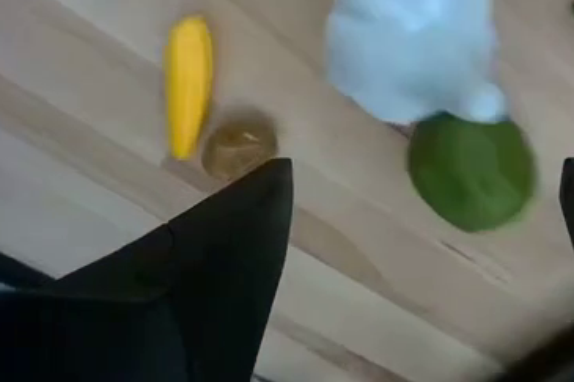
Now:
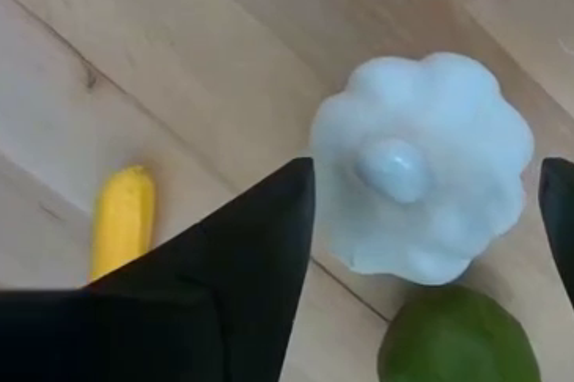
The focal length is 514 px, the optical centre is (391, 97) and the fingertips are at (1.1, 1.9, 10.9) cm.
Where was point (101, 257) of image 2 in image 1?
[175, 93]
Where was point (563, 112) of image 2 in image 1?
out of view
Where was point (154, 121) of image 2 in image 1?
out of view
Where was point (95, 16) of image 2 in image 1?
out of view
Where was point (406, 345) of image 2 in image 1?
[428, 145]
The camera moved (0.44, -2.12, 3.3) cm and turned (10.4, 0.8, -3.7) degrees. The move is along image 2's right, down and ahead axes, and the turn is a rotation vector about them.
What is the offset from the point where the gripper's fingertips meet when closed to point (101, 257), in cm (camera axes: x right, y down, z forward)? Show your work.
In image 1: (175, 93)
Lens distortion: small
Corrected for the turn = (175, 93) rotated by (-10.4, -0.8, 3.7) degrees = (161, 173)
Shift in y = 173 - 257 = -84 px
Pixels from centre = 173 - 97 = 76 px
Depth = (focal length × move down - pixels from centre × move ahead) / shift = (514 × (-2.12) - 76 × 3.3) / (-84) = (-1089.68 - 250.8) / (-84) = -1340.48 / (-84) = 16.0 cm
Right of the camera = (x - centre x) × depth / focal length = (101 - 391) × 16.0 / 514 = -9.0 cm
Down from the camera = (y - centre y) × depth / focal length = (257 - 97) × 16.0 / 514 = 5.0 cm
From the fingertips = (right, down, depth) - fingertips = (-9.0, 5.0, 16.0) - (1.1, 1.9, 10.9) = (-10.1, 3.1, 5.1) cm
Between the fingers? no
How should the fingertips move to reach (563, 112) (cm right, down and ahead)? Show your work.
In image 1: out of view, so can't triangulate
Depth ≈ 15.5 cm
Right of the camera = (x - centre x) × depth / focal length = (563 - 391) × 15.5 / 514 = 5.2 cm
Down from the camera = (y - centre y) × depth / focal length = (112 - 97) × 15.5 / 514 = 0.5 cm
From the fingertips = (right, down, depth) - fingertips = (5.2, 0.5, 15.5) - (1.1, 1.9, 10.9) = (4.1, -1.4, 4.6) cm
Between the fingers? no
